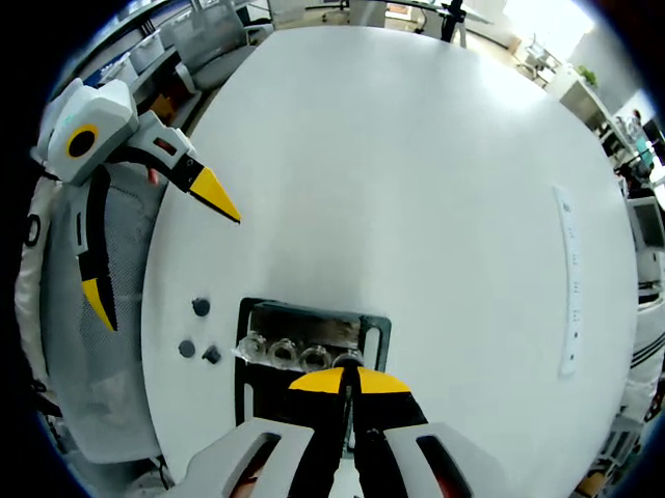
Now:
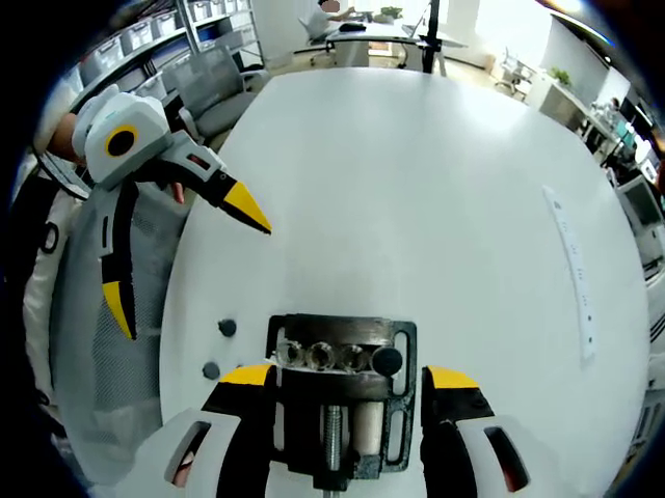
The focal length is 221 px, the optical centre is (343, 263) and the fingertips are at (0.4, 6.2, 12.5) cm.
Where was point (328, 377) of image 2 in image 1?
[289, 373]
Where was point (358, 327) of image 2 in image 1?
[327, 327]
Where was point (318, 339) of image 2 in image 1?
[284, 335]
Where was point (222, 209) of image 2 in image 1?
[191, 194]
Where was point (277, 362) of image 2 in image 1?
[243, 355]
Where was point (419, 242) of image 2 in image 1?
[409, 229]
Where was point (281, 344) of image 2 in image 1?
[248, 337]
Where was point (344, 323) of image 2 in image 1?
[313, 322]
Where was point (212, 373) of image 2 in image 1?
[187, 351]
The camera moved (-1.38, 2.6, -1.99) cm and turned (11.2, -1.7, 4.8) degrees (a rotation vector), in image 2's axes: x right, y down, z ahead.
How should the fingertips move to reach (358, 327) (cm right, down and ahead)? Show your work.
Same point in image 1: (327, 327)
Lens distortion: small
With the camera's turn undone = (327, 327) rotated by (-11.2, 1.7, -4.8) degrees = (340, 378)
Disparity in y = 378 - 327 = 51 px
Pixels from centre = 378 - 263 = 115 px
Depth = (focal length · move down - pixels from centre · move ahead) / disparity = (221 · 2.6 - 115 · (-1.99)) / 51 = (574.6 - (-228.85)) / 51 = 803.45 / 51 = 15.8 cm
Right of the camera ≈ 1.2 cm
Down from the camera ≈ 4.7 cm
Offset = (right, down, depth) - fingertips = (1.2, 4.7, 15.8) - (0.4, 6.2, 12.5) = (0.8, -1.5, 3.3) cm
If I closed now, would that point be between the fingertips? no
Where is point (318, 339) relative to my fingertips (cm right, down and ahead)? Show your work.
Same point in image 1: (284, 335)
Lens distortion: small
With the camera's turn undone = (284, 335) rotated by (-11.2, 1.7, -4.8) degrees = (295, 391)
Disparity in y = 391 - 339 = 52 px
Pixels from centre = 391 - 263 = 128 px
Depth = (focal length · move down - pixels from centre · move ahead) / disparity = (221 · 2.6 - 128 · (-1.99)) / 52 = (574.6 - (-254.72)) / 52 = 829.32 / 52 = 15.9 cm
Right of the camera ≈ -1.9 cm
Down from the camera ≈ 5.8 cm
Offset = (right, down, depth) - fingertips = (-1.9, 5.8, 15.9) - (0.4, 6.2, 12.5) = (-2.3, -0.4, 3.4) cm
If I closed now, would that point be between the fingertips? no
